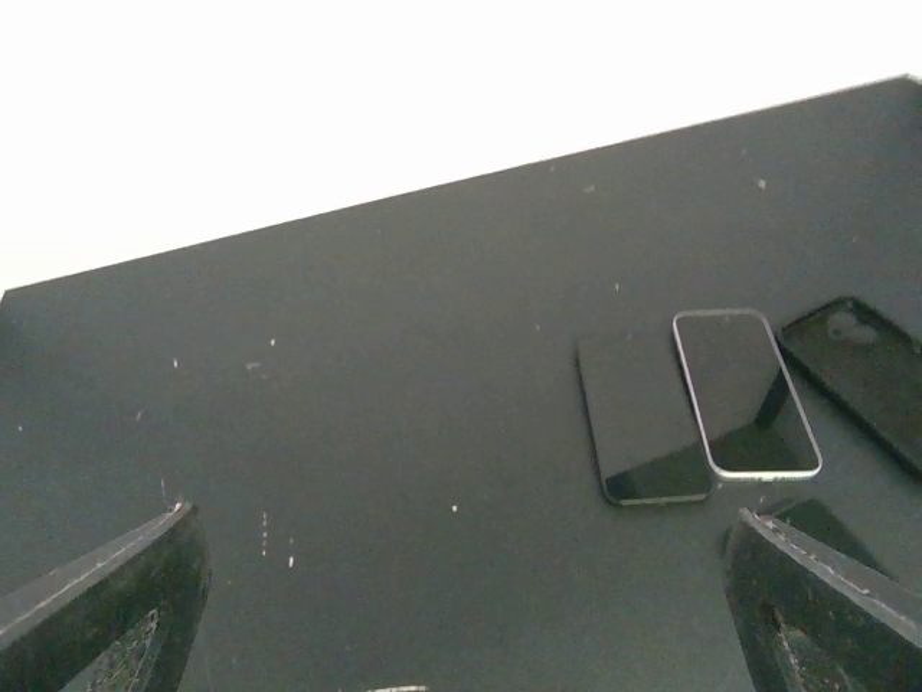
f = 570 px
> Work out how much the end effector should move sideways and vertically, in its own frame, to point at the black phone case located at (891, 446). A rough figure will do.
Right by 0.28 m, down by 0.15 m.
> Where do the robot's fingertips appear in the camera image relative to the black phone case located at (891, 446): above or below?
Below.
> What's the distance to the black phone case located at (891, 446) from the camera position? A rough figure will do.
0.37 m.
